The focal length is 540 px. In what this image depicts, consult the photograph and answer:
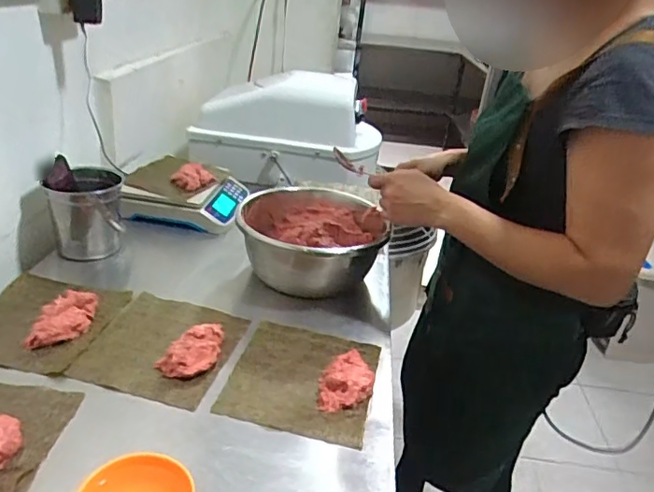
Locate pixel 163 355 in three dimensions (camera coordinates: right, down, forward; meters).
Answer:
(-0.216, 0.145, 0.710)

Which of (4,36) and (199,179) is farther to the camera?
(199,179)

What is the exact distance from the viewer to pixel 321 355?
76.7cm

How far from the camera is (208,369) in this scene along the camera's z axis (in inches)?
28.00

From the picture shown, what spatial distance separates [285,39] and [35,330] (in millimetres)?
2101

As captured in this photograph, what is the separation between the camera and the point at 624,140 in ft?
1.995

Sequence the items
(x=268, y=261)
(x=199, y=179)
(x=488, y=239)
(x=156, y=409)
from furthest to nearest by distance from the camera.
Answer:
(x=199, y=179), (x=268, y=261), (x=488, y=239), (x=156, y=409)

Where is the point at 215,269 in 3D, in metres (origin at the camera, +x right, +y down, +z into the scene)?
(-0.206, 0.044, 0.989)

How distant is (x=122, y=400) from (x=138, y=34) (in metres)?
1.086

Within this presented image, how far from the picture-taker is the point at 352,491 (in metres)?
0.584

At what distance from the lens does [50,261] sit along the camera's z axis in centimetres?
89.3

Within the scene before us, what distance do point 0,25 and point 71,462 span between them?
2.305ft

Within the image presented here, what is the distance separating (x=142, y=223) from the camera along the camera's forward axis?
105.4 cm

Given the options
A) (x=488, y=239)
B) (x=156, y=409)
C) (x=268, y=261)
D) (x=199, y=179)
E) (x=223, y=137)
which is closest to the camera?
(x=156, y=409)

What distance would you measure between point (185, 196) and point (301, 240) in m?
0.288

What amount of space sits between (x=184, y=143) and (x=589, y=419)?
5.399ft

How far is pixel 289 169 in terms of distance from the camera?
1.459m

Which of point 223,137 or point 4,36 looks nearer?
point 4,36

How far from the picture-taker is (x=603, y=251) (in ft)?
2.126

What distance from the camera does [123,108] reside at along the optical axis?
1341 millimetres

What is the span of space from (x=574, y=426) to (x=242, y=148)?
147.2 cm

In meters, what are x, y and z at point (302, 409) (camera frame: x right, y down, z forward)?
(-0.031, 0.204, 0.678)

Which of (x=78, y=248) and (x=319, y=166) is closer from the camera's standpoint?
(x=78, y=248)
